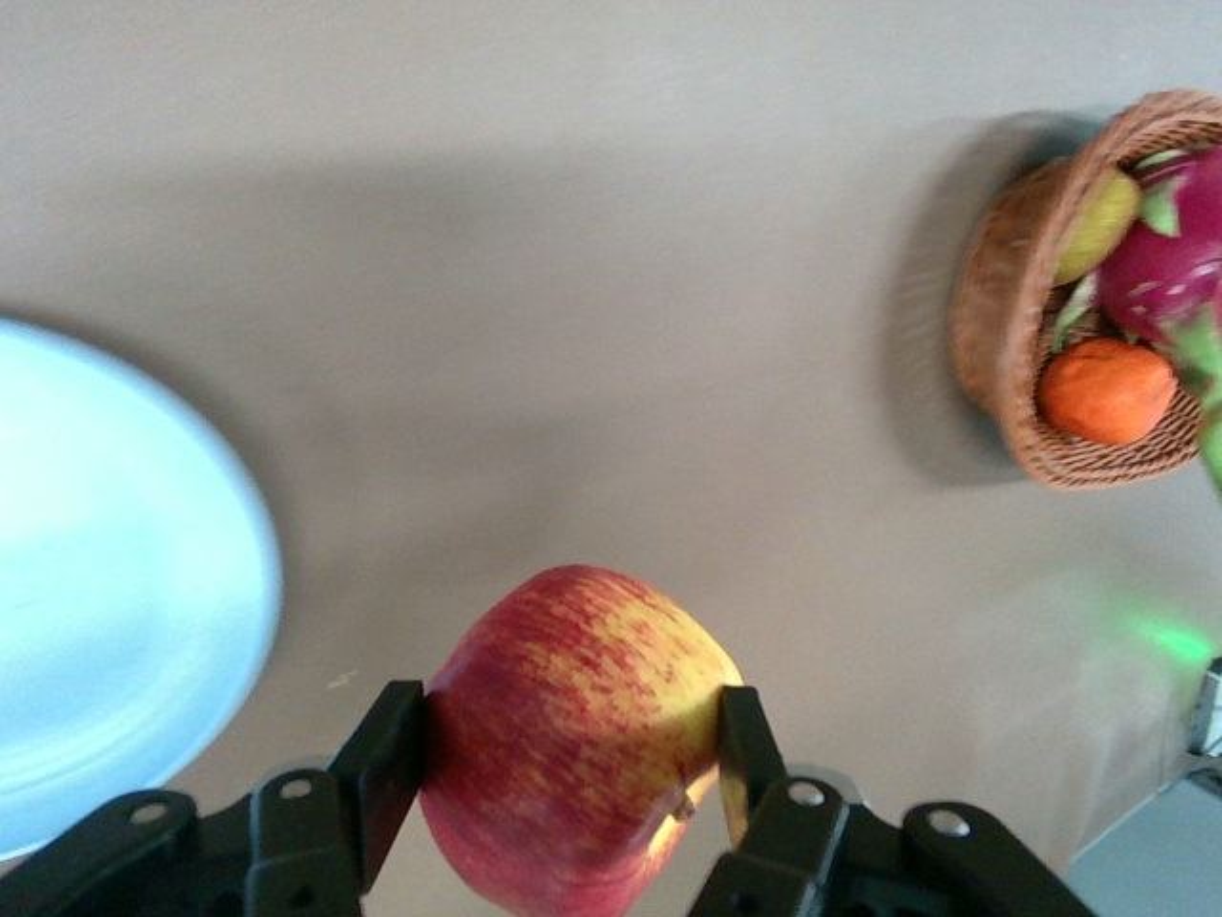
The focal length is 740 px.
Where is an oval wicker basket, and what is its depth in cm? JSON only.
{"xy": [1007, 304], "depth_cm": 41.3}
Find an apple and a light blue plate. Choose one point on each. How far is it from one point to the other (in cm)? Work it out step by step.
Apple: at (569, 768), depth ~ 13.0 cm
Light blue plate: at (138, 535), depth ~ 27.2 cm
Gap across the image ~ 17.1 cm
Depth gap = 27.2 - 13.0 = 14.2 cm
Straight-line distance = sqrt(gap across the image**2 + depth gap**2) = sqrt(17.1**2 + 14.2**2) = 22.2 cm
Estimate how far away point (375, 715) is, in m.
0.14
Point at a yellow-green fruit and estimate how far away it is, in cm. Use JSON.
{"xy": [1110, 214], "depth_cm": 41.3}
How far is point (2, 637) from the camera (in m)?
0.26
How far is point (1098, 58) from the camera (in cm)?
46.7
